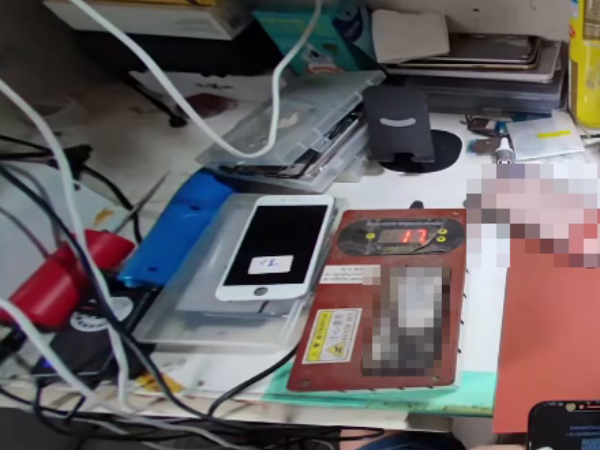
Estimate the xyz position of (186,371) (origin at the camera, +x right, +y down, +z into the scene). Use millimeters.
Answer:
(-80, 150, 437)

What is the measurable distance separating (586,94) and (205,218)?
395 millimetres

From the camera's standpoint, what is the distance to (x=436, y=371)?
290 mm

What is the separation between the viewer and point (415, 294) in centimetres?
33.0

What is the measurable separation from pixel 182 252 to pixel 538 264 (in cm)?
29.1

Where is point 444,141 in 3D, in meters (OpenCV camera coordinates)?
(0.138, -0.131, 0.525)

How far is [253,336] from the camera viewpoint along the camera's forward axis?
0.433m

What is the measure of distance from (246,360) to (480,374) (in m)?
0.186

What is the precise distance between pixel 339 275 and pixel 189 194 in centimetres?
20.0

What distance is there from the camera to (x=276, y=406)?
425 mm

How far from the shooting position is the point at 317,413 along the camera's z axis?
40.1 cm

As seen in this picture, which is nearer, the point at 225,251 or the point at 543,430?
the point at 543,430

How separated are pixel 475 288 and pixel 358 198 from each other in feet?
0.560

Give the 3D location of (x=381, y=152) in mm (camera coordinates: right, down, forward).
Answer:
(67, -97, 487)

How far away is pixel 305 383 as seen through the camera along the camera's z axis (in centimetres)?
32.5

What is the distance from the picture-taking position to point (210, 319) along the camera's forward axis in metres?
0.447

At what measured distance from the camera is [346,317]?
344mm

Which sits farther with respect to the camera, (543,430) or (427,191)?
(427,191)

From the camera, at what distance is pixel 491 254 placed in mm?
402

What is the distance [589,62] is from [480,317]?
346 millimetres
